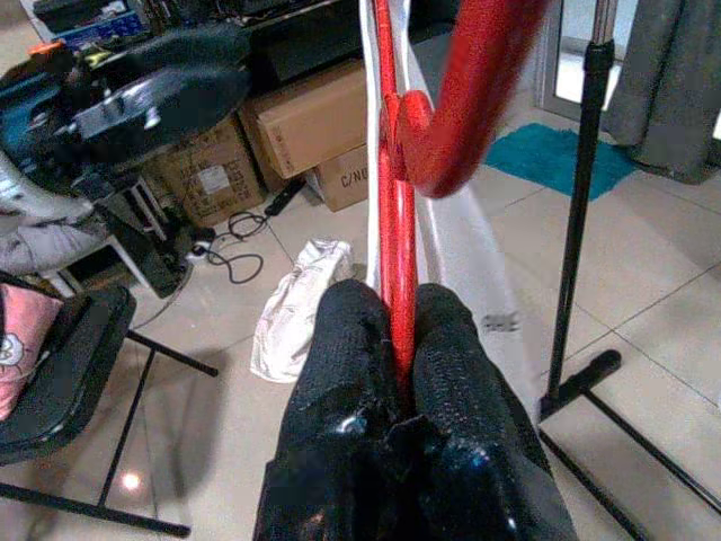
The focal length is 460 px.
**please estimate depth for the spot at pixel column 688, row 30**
roughly 42.0 inches

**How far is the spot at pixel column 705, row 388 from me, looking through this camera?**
roughly 34.6 inches

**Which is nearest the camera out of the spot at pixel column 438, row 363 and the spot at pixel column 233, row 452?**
the spot at pixel column 438, row 363

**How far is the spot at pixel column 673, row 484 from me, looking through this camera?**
roughly 30.8 inches

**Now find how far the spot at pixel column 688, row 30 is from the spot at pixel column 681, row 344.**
roughly 29.0 inches

